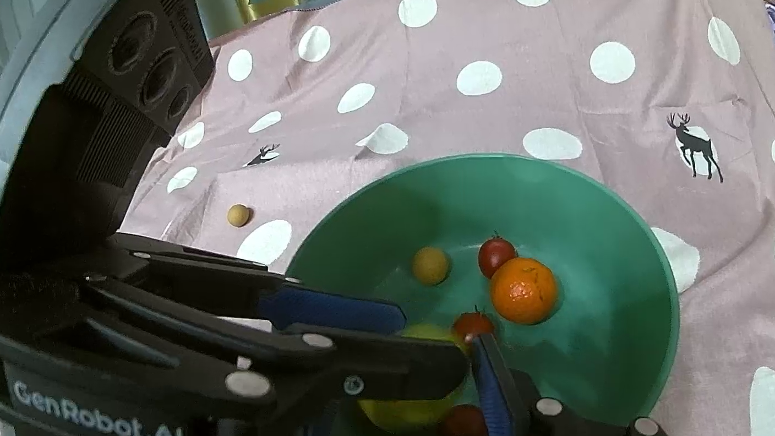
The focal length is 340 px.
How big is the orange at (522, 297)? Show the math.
Physical size: about 4.1 cm
Opposite edges: (520, 323), (526, 258)
Apparent size = sqrt((526 - 520)^2 + (323 - 258)^2) = 65 px
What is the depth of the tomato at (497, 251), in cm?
25.1
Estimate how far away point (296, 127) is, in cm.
51.2
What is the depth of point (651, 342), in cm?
12.6
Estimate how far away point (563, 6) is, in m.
0.373
